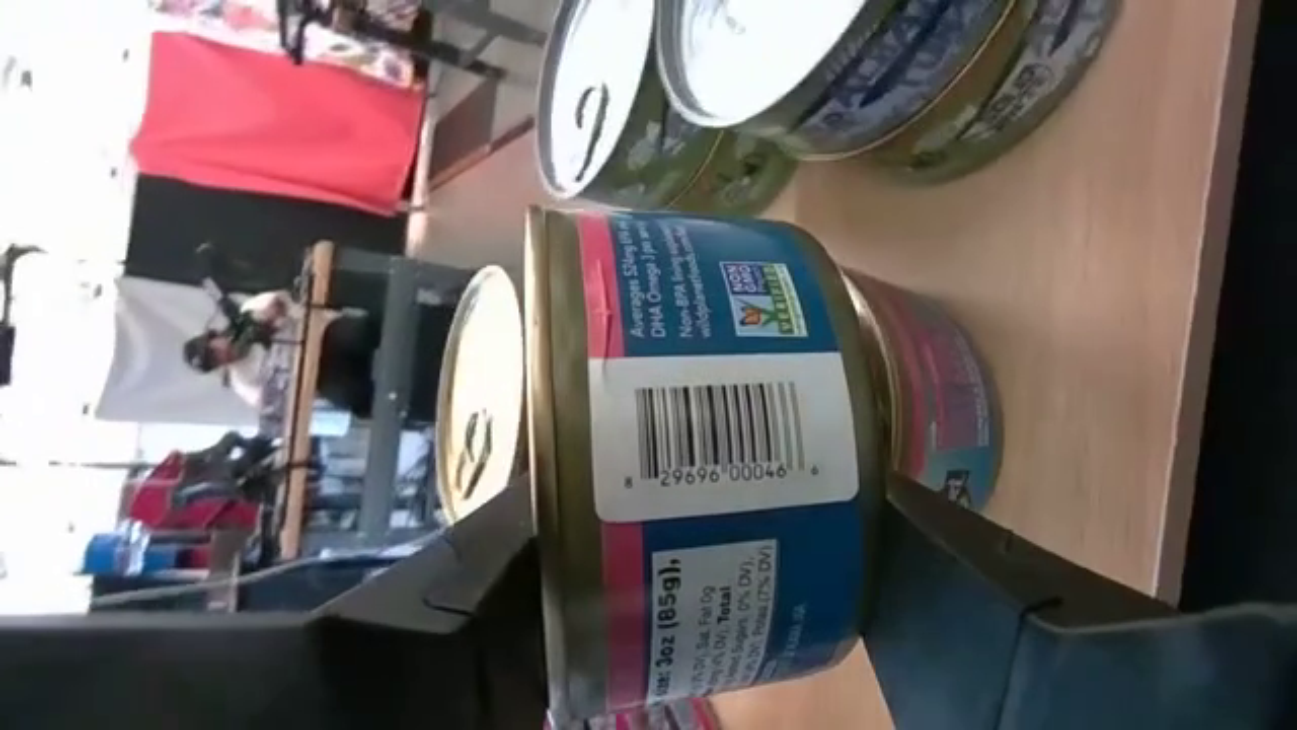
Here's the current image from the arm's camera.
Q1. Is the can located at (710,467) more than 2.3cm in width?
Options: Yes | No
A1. Yes

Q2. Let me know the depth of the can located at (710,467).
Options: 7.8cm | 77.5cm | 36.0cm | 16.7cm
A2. 7.8cm

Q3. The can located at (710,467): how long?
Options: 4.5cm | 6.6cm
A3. 6.6cm

